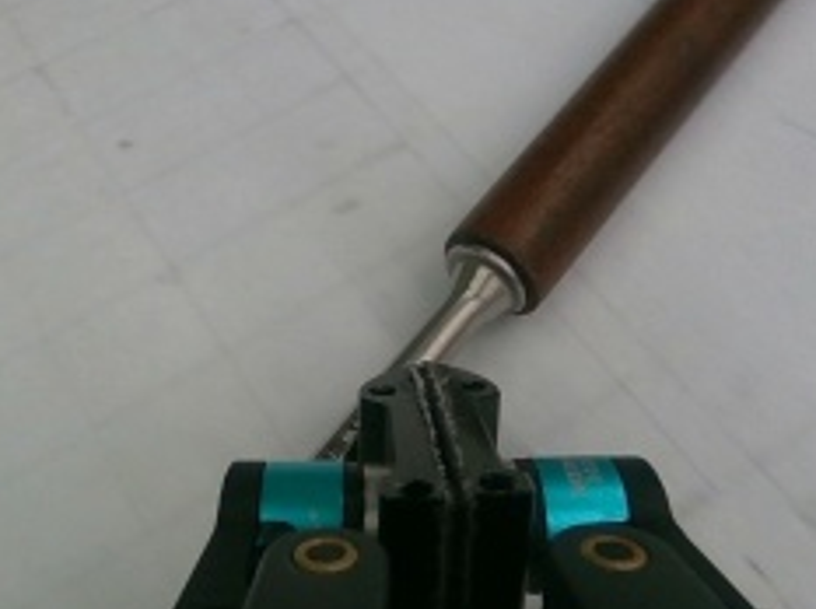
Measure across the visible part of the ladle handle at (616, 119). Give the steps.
True span: about 1.6 cm
Edges: (579, 88), (657, 153)
Span in the image = sqrt((657 - 579)^2 + (153 - 88)^2) = 102 px
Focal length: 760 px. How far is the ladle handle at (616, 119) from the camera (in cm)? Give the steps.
Depth = focal length * true span / span in the image = 760 * 1.6 / 102 = 11.9 cm
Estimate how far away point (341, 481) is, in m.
0.080
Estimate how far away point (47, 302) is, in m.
0.126
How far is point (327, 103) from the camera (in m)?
0.140
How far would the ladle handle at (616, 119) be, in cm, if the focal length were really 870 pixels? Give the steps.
Depth = focal length * true span / span in the image = 870 * 1.6 / 102 = 13.6 cm
